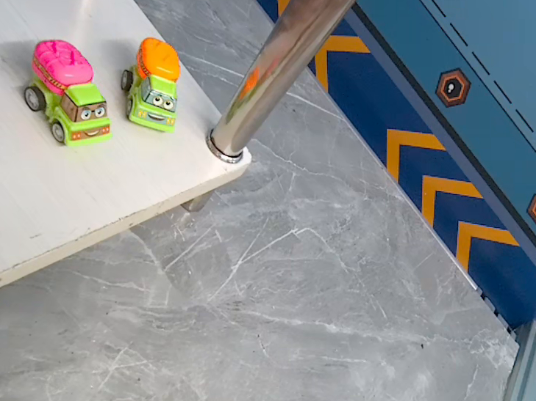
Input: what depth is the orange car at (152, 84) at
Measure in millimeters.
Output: 345 mm
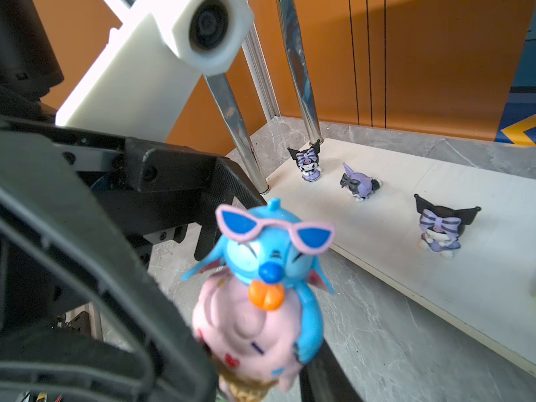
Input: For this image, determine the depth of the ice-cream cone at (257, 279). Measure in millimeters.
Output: 59 mm
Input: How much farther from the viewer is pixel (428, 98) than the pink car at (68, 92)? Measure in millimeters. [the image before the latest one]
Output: 379 mm
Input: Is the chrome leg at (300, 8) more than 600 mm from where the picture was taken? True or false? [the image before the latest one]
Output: false
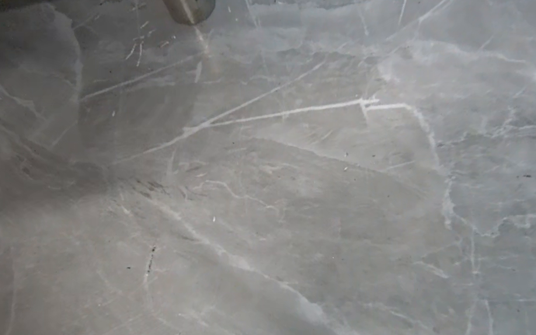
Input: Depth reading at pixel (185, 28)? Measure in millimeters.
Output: 225 mm
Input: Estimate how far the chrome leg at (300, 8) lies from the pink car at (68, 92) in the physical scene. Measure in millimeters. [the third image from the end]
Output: 140 mm
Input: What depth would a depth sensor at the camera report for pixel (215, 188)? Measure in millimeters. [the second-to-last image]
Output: 144 mm
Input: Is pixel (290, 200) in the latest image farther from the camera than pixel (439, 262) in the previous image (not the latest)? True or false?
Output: false
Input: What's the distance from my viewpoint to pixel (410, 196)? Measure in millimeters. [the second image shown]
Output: 314 mm
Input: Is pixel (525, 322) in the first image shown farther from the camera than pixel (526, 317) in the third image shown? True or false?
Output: true
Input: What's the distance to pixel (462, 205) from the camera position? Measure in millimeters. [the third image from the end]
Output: 693 mm
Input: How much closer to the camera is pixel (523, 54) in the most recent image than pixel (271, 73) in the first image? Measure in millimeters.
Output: 148 mm
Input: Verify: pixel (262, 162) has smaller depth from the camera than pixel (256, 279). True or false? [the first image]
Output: false
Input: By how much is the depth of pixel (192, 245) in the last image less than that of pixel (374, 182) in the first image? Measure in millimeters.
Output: 431 mm
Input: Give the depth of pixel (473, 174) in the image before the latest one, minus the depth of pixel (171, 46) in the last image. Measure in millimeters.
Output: 83 mm
